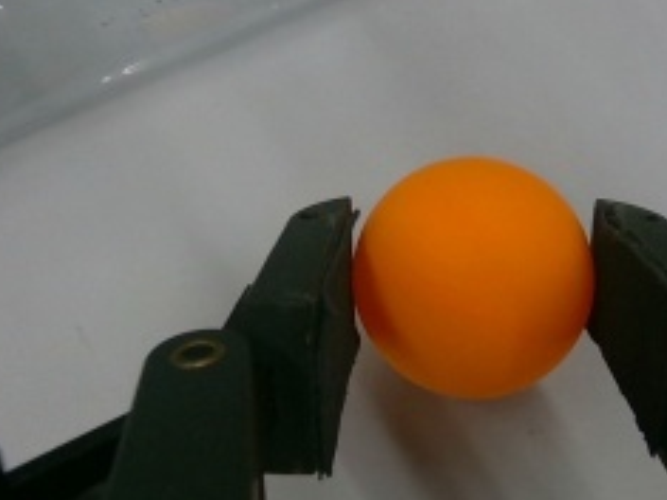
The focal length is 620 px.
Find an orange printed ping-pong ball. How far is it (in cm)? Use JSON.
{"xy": [469, 262], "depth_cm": 7.3}
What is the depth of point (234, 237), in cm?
13.4
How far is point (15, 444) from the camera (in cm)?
11.2
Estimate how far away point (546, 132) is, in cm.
15.4
